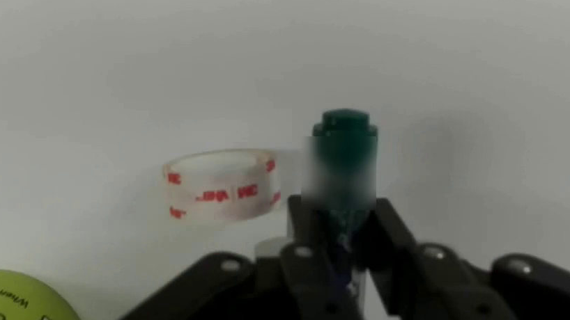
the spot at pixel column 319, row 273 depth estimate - 0.118 metres
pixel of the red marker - Can't see any red marker
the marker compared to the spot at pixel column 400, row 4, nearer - The marker
